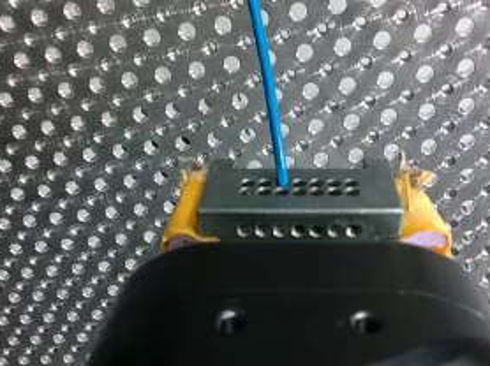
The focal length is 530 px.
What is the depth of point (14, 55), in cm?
30.1
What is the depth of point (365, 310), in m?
0.08
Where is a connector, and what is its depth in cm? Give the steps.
Pixel: (298, 197)
Opposite edges: (201, 199), (399, 199)
Size in the image = 399 - 201 = 198 px
Physical size ≈ 4.3 cm
Distance from the camera = focal length · physical size / size in the image = 530 · 4.3 / 198 = 11.5 cm
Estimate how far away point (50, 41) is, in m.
0.29
